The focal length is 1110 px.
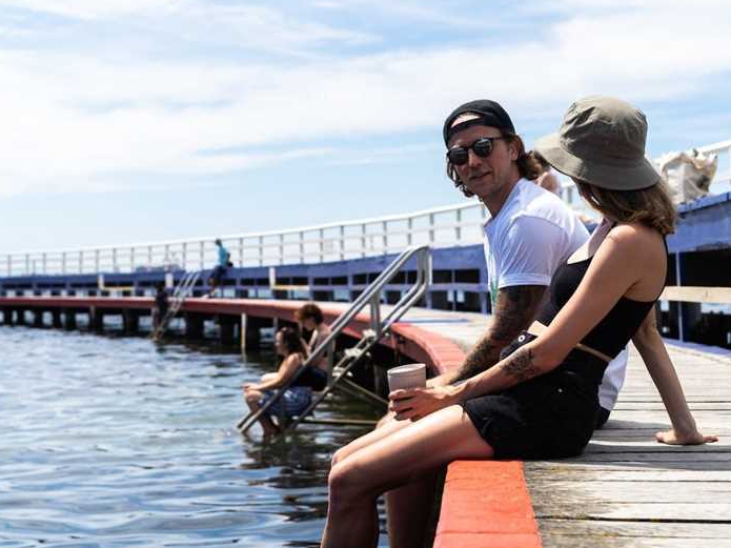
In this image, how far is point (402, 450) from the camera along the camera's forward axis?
3.19 metres

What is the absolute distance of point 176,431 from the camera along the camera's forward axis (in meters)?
11.1

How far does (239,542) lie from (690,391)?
2657mm

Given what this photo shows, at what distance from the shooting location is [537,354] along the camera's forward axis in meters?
3.28

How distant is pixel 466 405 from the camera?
3.37 metres

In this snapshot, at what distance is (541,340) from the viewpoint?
129 inches

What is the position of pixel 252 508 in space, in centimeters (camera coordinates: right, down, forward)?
(-74, 155, 733)

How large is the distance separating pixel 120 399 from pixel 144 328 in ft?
70.4

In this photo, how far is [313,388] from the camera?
34.3 ft

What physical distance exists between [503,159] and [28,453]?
7111mm

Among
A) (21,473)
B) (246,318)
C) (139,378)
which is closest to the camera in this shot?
(21,473)

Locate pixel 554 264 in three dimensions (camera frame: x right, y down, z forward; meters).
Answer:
(0.65, -0.03, 3.81)

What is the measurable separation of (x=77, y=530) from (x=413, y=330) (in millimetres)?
4880

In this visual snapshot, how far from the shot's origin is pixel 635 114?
3.41m

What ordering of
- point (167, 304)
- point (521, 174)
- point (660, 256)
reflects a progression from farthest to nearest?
point (167, 304) > point (521, 174) > point (660, 256)

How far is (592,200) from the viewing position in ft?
11.2

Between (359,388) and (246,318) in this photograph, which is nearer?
(359,388)

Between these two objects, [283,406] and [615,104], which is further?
[283,406]

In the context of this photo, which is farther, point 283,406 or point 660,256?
point 283,406

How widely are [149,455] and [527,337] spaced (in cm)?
673

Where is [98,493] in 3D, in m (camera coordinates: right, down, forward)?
(-1.90, 1.57, 7.91)

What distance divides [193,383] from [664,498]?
13.7m

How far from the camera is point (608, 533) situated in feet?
8.80
